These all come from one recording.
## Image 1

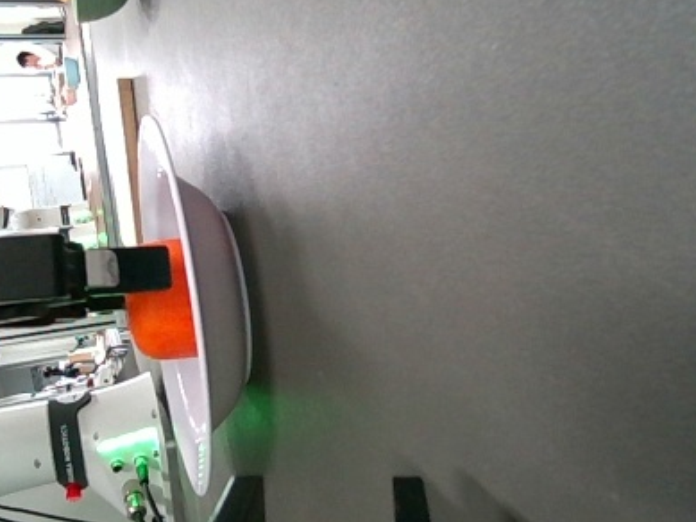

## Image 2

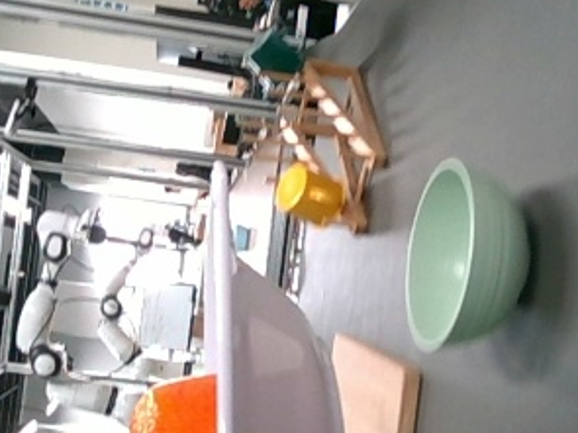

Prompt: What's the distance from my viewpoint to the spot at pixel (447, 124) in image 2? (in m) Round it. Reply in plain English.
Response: The spot at pixel (447, 124) in image 2 lies at roughly 0.74 m from the camera.

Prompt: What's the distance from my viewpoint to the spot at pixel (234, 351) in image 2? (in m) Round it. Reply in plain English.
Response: In camera coordinates, the spot at pixel (234, 351) in image 2 has a depth of 0.19 m.

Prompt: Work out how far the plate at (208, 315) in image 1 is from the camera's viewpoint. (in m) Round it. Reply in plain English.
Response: The camera sees the plate at (208, 315) in image 1 at a depth of 0.32 m.

